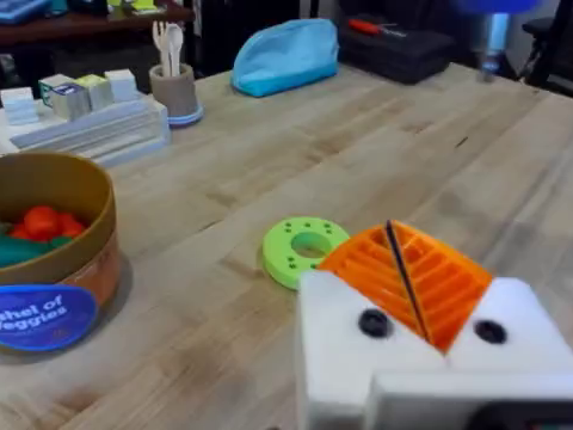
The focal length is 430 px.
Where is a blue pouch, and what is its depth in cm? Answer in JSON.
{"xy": [288, 54], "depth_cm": 72.2}
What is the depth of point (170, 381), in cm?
30.7
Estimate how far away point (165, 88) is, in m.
0.58
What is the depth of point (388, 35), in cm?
82.0
